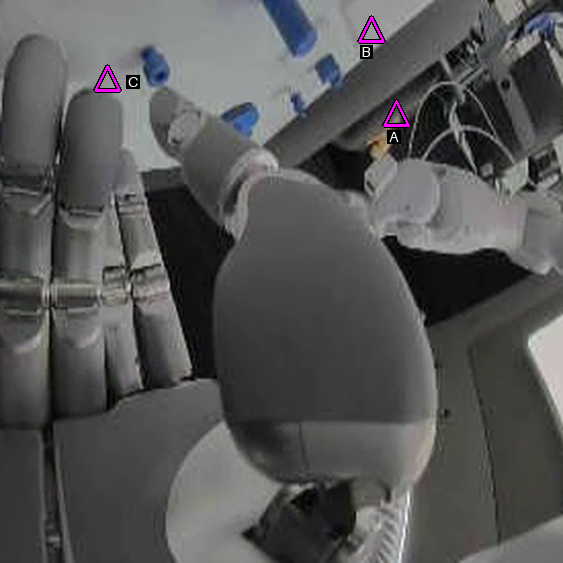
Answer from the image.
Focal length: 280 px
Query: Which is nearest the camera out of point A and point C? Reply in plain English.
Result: Point C is closer.
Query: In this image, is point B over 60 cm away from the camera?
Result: no
